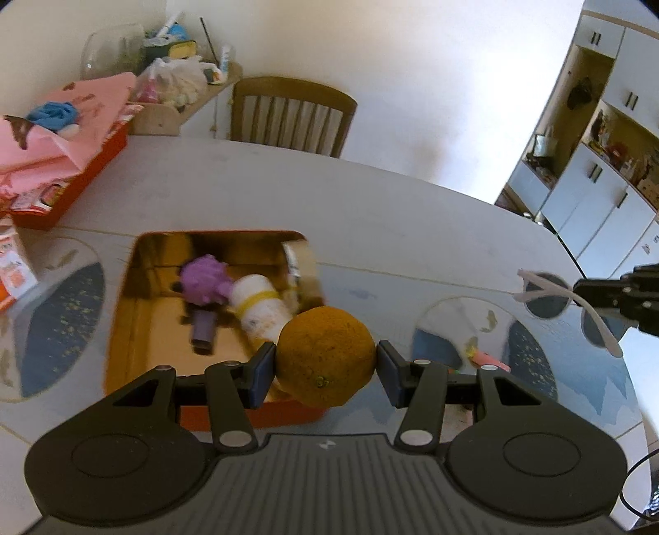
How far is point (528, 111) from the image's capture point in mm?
1031

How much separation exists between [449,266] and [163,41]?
96.5 centimetres

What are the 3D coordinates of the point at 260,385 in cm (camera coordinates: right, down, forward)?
(-2.4, 4.0, 10.4)

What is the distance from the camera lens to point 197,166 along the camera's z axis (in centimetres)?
49.1

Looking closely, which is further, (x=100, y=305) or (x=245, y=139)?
(x=245, y=139)

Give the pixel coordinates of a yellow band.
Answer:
[261,297]

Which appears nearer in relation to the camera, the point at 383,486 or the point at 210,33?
the point at 383,486

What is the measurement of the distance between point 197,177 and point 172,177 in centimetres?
4.4

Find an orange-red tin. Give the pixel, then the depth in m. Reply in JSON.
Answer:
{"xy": [123, 313], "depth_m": 0.232}

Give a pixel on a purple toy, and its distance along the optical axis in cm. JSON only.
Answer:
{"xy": [204, 282], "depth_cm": 27.4}

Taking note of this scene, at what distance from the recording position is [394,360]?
0.376 feet

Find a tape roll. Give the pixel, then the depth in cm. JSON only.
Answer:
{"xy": [300, 264], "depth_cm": 26.8}

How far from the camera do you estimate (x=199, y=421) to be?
0.662ft

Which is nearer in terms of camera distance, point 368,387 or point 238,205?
point 368,387

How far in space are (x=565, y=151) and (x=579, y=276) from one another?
270.8 centimetres

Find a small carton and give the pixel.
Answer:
(14, 264)

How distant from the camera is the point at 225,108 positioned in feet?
2.965

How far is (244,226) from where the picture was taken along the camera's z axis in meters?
0.411

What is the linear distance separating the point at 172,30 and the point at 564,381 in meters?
1.377

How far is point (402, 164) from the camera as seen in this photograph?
1288 mm

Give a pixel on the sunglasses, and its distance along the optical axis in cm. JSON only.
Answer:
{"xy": [547, 294], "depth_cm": 19.8}

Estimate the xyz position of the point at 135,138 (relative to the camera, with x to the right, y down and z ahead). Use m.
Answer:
(-0.413, -0.292, 0.529)

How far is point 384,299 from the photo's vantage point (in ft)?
1.237
